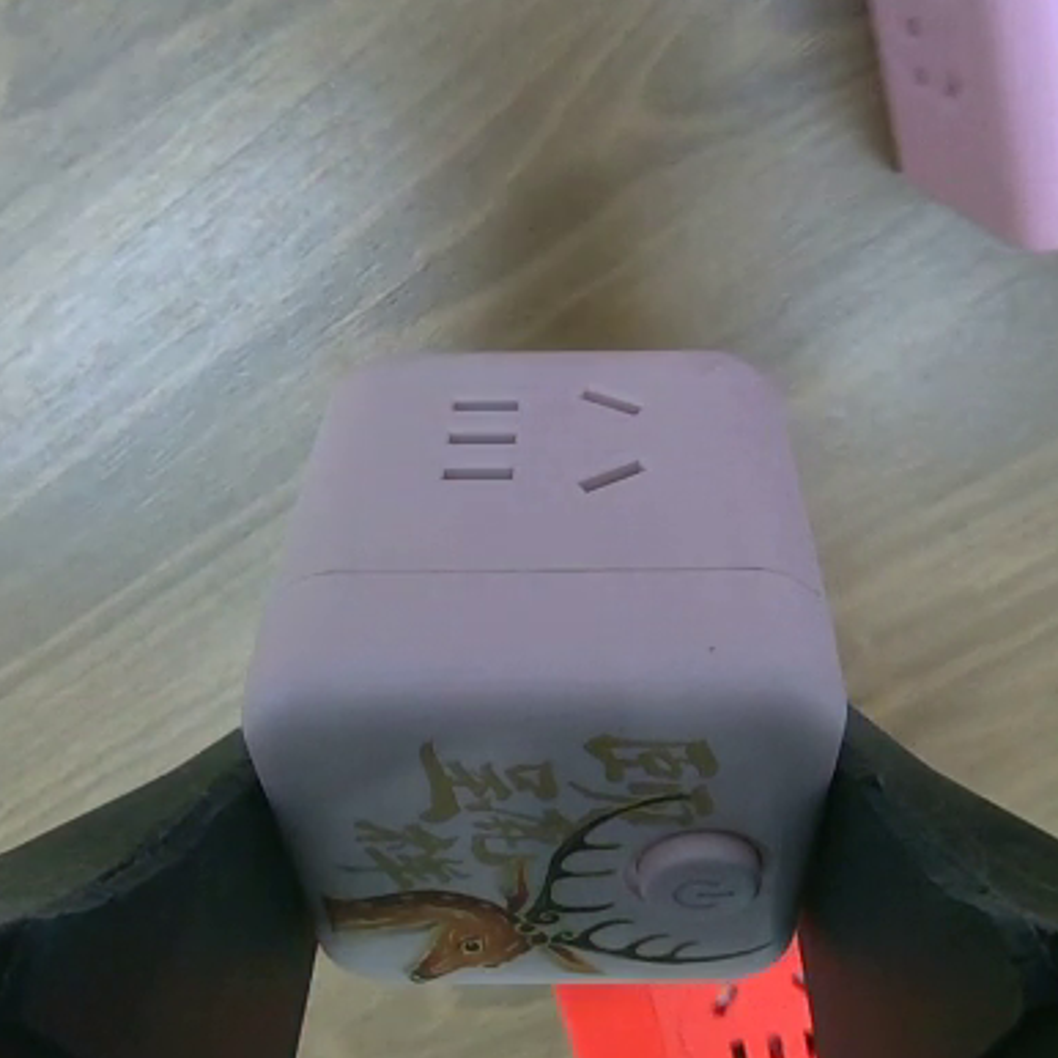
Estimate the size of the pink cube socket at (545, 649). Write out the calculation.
Real size ~ 7.6 cm
Edges: (545, 354), (545, 979)
Size in pixels = 979 - 354 = 625 px
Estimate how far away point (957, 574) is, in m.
0.215
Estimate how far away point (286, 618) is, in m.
0.103
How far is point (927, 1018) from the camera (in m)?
0.080
